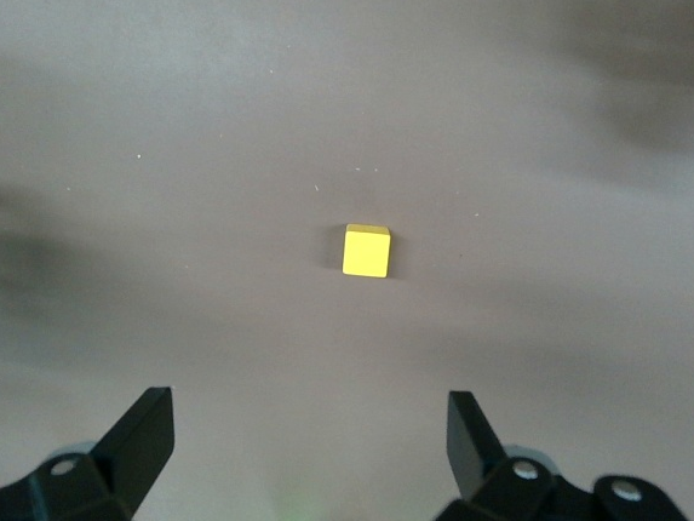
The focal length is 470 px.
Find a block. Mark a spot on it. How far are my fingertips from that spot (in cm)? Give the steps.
Where the fingertips would meet: at (314, 402), depth ≈ 16.4 cm
Block: at (368, 242), depth ≈ 52.6 cm
Forward = object depth - fingertip depth = 52.6 - 16.4 = 36.2 cm
Right of the fingertips ≈ 3.6 cm
Down from the fingertips ≈ -4.8 cm
Total distance = sqrt(forward^2 + right^2 + down^2) = sqrt(36.2^2 + 3.6^2 + (-4.8)^2) = 36.7 cm
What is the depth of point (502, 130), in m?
0.535
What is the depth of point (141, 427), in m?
0.127
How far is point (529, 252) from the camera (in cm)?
56.1
